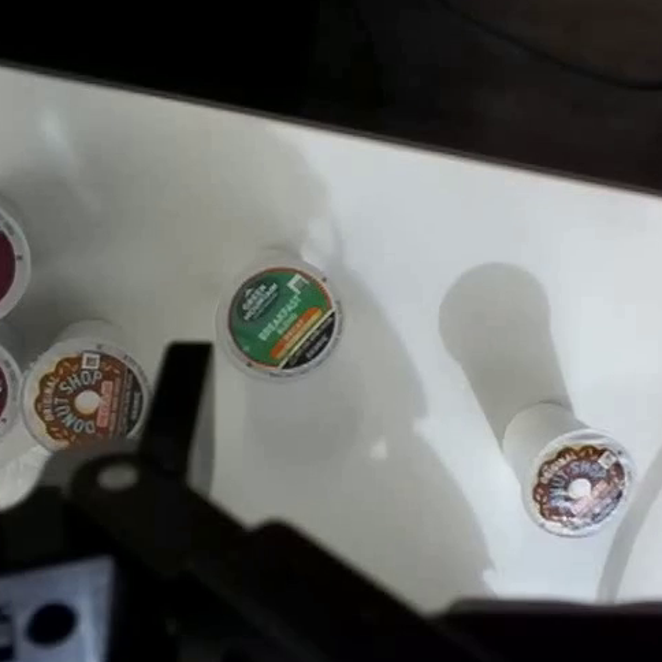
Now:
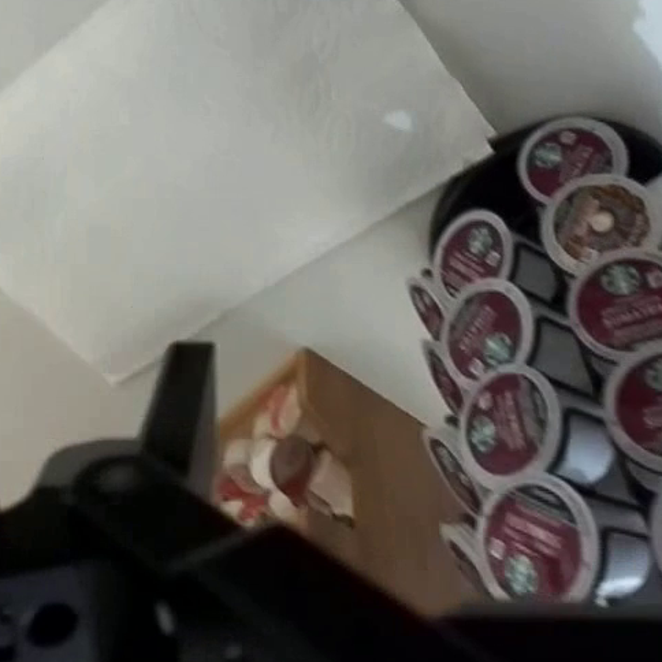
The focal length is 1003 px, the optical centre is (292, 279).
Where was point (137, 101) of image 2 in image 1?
out of view
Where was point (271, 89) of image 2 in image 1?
hidden
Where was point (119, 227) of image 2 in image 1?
out of view
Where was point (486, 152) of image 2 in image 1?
out of view
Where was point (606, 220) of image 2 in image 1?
out of view
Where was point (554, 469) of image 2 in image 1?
out of view
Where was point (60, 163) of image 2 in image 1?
out of view
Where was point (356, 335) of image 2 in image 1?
out of view
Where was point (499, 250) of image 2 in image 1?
out of view
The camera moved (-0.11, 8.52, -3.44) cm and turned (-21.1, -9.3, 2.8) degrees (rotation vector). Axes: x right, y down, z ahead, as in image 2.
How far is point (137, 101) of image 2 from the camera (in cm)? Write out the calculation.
Match in image 1: out of view, so can't triangulate
Depth by eye ~ 52.4 cm
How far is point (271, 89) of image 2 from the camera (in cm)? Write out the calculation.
Match in image 1: hidden, so can't triangulate
Depth by eye ~ 52.0 cm
